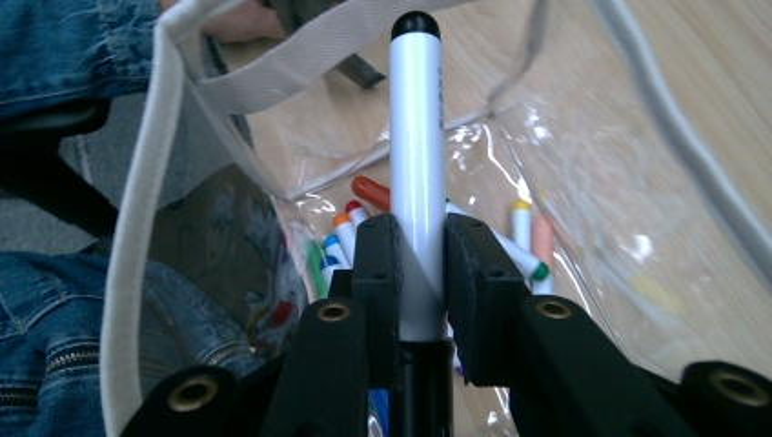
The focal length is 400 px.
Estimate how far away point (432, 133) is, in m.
0.119
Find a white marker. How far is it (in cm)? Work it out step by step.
Position in the image: (416, 133)
Edges: (390, 176), (443, 176)
Span in the image = 443 − 390 = 53 px
True span ≈ 1.6 cm
Distance = focal length × true span / span in the image = 400 × 1.6 / 53 = 12.1 cm
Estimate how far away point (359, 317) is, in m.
0.070
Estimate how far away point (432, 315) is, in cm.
10.3
